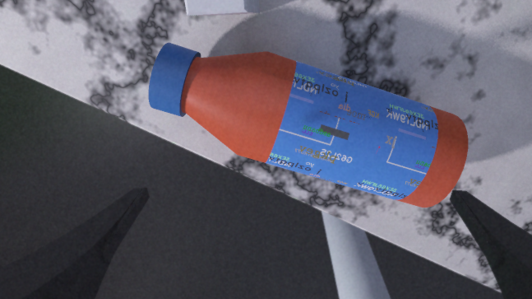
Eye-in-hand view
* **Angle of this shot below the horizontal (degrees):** 67°
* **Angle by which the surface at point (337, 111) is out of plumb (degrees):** 57°
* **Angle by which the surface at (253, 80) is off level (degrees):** 43°
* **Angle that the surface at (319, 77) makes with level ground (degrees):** 69°
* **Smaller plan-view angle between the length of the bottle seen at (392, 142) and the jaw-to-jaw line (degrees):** 19°
